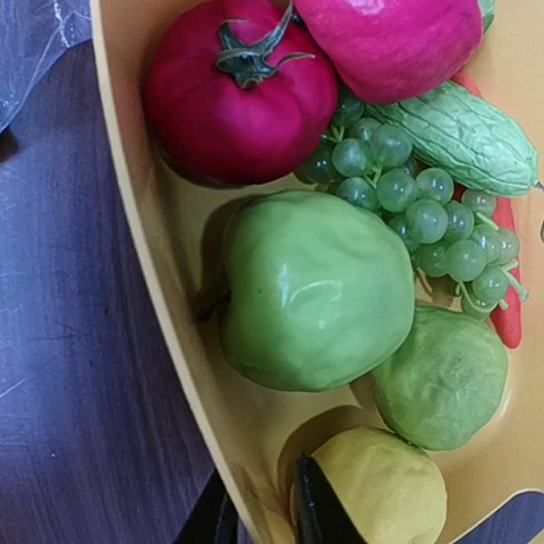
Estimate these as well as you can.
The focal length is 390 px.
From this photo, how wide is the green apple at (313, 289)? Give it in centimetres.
Measured across, the green apple at (313, 289) comes to 6.2 cm.
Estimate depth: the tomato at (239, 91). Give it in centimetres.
In this image, the depth of the tomato at (239, 91) is roughly 11.8 cm.
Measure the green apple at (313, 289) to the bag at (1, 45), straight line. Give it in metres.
The distance of the green apple at (313, 289) from the bag at (1, 45) is about 0.181 m.
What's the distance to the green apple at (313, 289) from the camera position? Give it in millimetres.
The green apple at (313, 289) appears at a camera distance of 110 mm.
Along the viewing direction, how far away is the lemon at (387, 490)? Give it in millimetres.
The distance between the lens and the lemon at (387, 490) is 134 mm.
